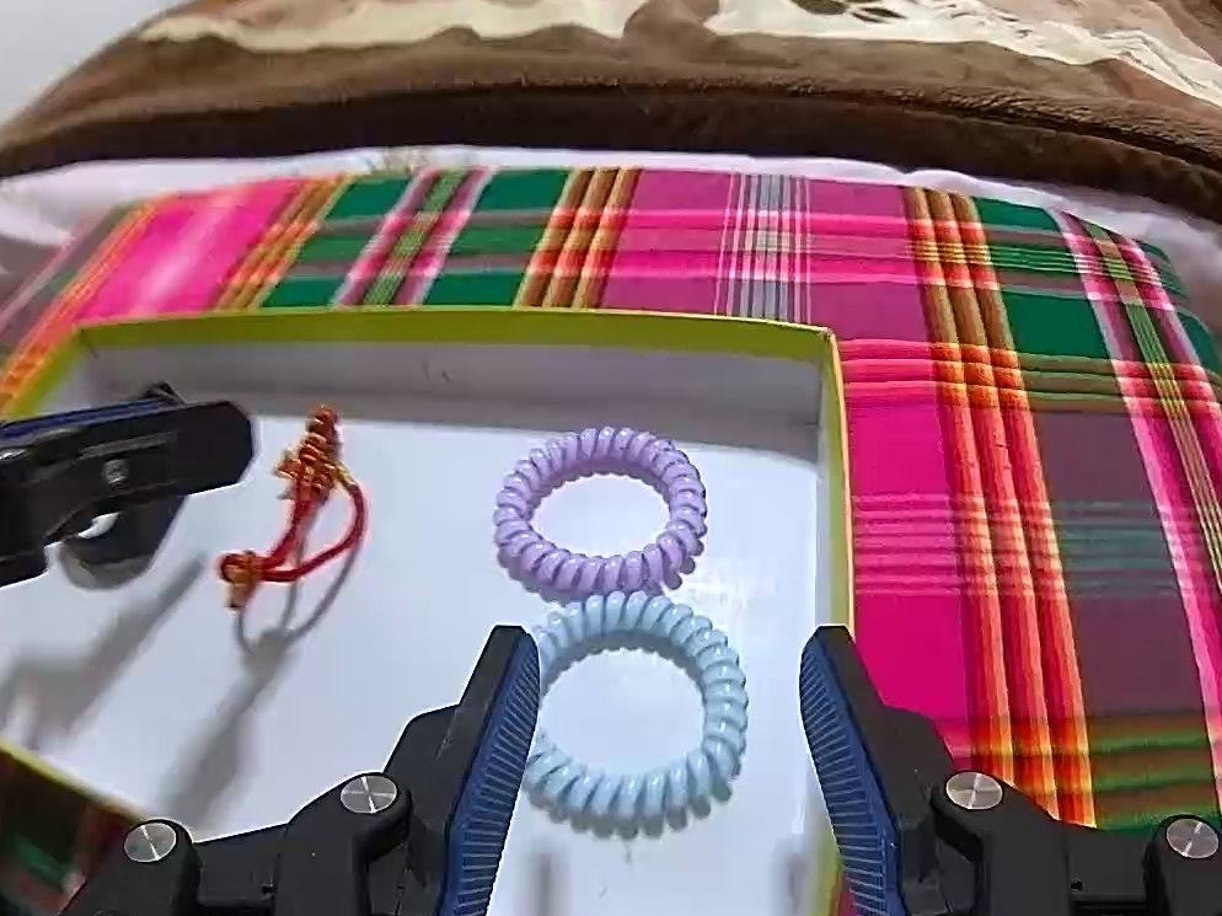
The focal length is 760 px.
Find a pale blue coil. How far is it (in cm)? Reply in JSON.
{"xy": [631, 802], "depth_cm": 14.3}
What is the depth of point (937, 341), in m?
0.232
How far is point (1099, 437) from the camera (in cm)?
20.5
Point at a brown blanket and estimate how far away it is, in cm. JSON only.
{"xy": [1082, 36], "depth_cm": 66.7}
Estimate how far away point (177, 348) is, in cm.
22.8
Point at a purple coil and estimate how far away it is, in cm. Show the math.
Position in the image: (562, 574)
Endpoints: (495, 526), (705, 497)
Size in the image = √((705 - 495)² + (526 - 497)²) = 212 px
Physical size ≈ 5.4 cm
Distance from the camera = focal length × physical size / size in the image = 760 × 5.4 / 212 = 19.4 cm
